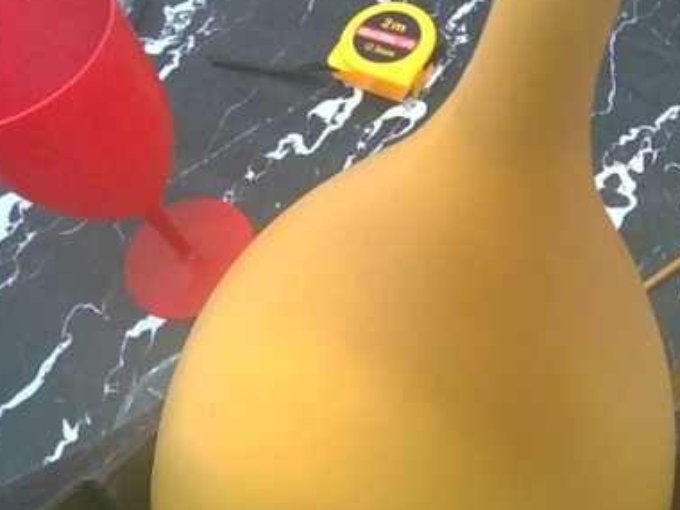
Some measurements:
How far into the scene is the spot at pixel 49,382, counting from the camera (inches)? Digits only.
16.5
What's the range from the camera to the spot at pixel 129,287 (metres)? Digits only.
0.436
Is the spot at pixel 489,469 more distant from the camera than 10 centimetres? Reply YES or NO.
NO.
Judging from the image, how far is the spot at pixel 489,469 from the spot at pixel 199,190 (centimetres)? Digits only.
39.7
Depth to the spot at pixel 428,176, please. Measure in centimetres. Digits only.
7.4
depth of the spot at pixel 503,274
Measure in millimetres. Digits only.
74
